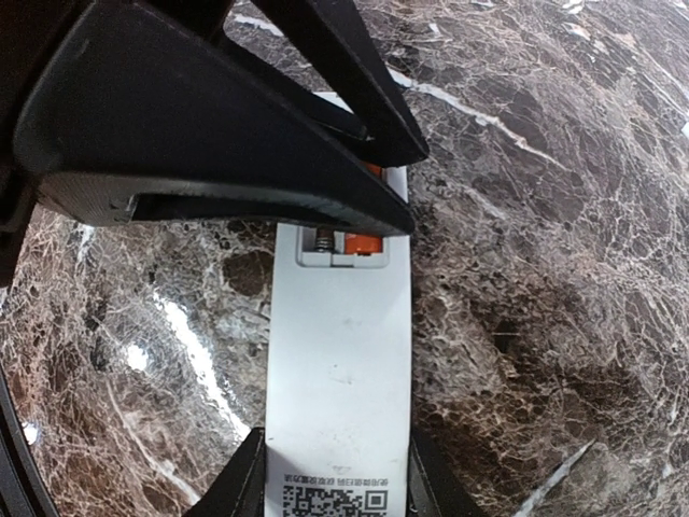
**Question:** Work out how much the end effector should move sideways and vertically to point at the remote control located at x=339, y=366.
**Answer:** Right by 1 mm, up by 27 mm.

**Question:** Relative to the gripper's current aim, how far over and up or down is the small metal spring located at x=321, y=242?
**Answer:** Left by 4 mm, up by 50 mm.

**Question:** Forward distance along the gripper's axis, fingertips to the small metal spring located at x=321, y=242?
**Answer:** 27 mm.

